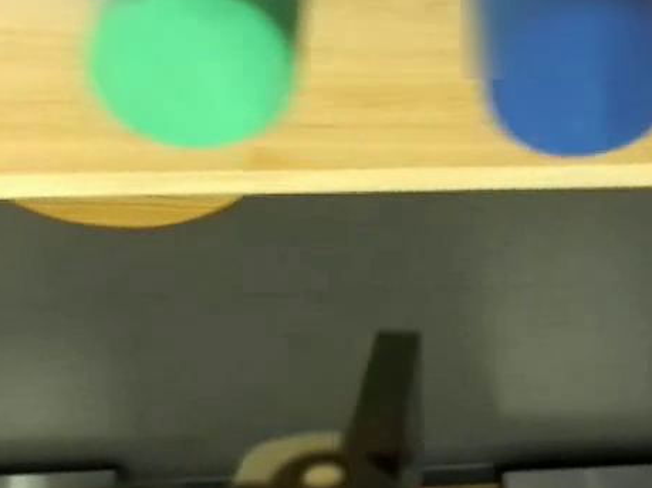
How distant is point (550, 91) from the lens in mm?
189

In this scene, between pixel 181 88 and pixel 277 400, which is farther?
pixel 277 400

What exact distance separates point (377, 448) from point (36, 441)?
2.449m

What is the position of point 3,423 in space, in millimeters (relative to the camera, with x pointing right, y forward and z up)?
(-677, 2397, -387)

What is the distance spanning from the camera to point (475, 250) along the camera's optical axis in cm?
196.7

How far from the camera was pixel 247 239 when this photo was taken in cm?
196.6

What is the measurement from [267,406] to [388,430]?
226.4cm

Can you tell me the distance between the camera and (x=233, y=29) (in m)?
0.183

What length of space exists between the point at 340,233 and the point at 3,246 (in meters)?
0.592

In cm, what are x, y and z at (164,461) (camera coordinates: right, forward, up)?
(-36.5, 252.1, -50.7)

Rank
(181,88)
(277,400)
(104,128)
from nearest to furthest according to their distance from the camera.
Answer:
(181,88), (104,128), (277,400)

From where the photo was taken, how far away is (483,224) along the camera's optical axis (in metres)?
1.914

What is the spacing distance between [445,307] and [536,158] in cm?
153.8

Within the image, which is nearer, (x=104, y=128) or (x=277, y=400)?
(x=104, y=128)

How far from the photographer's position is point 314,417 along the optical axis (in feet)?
7.829

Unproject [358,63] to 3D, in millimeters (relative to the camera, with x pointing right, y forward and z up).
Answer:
(17, 520, 89)

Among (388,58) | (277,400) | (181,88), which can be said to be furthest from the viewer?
(277,400)

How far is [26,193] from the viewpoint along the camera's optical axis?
58.5 centimetres

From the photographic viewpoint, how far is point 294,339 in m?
2.182

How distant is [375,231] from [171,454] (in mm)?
879

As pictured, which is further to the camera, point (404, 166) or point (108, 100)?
point (404, 166)

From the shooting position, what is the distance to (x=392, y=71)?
0.523 meters

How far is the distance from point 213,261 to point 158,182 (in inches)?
56.68
